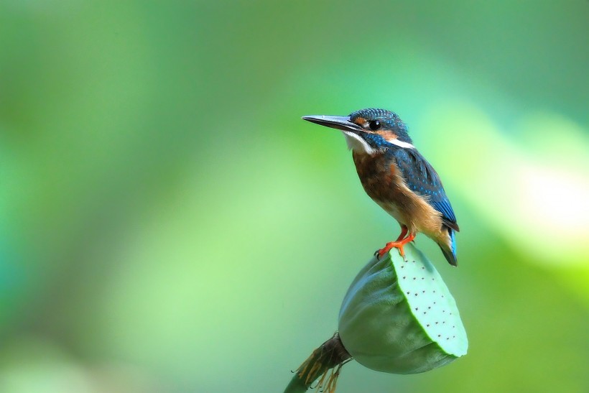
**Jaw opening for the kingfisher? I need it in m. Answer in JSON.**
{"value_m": 0.051}

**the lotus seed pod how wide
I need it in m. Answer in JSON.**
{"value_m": 0.080}

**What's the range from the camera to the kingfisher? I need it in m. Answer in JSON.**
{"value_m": 0.716}

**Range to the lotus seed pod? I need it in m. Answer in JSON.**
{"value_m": 0.582}

